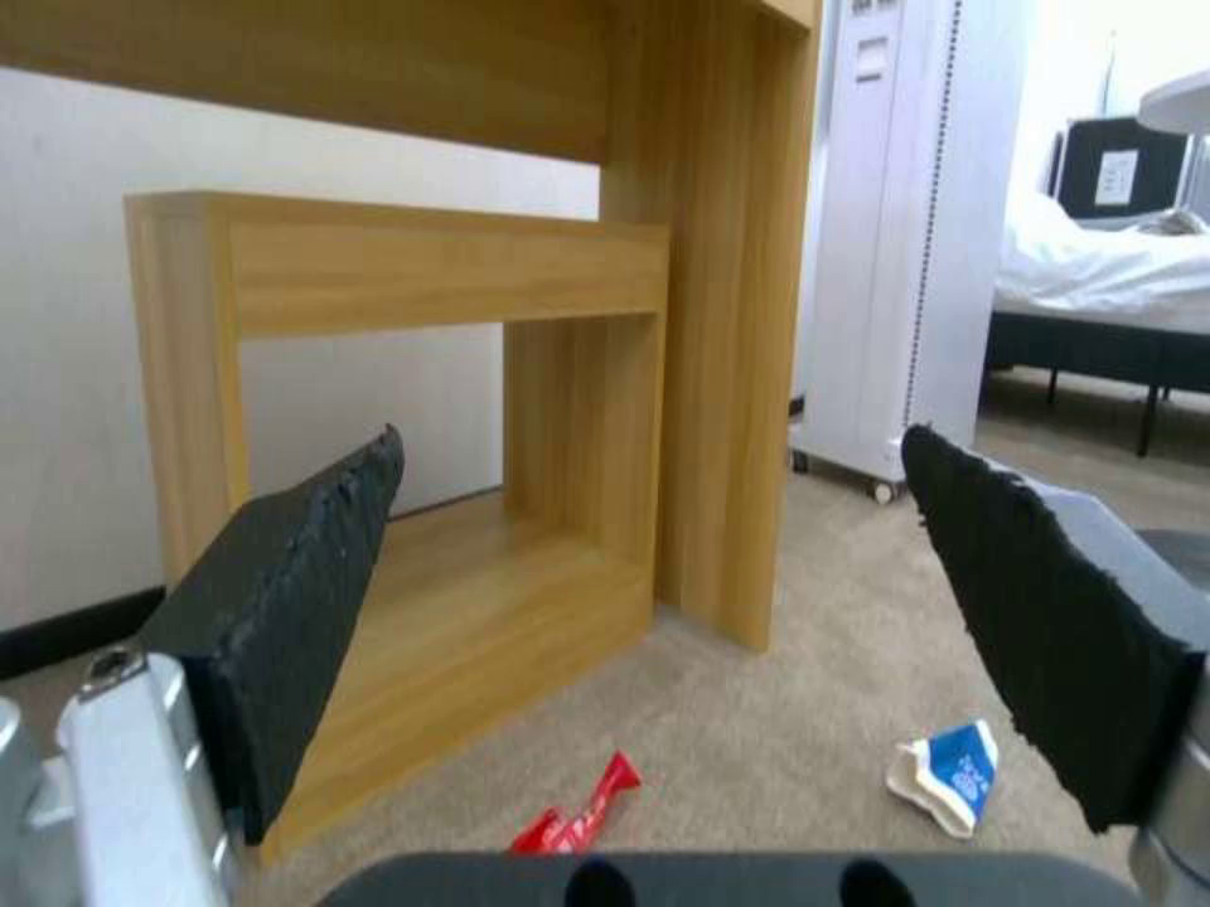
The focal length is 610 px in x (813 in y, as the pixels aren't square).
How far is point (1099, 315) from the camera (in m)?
2.140
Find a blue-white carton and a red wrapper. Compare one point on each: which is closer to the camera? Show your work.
Blue-white carton: at (945, 774), depth ~ 69.3 cm
Red wrapper: at (579, 825), depth ~ 61.0 cm
Comparison: 61.0 < 69.3
Answer: red wrapper
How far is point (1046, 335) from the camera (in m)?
2.305
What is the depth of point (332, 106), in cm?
72.8
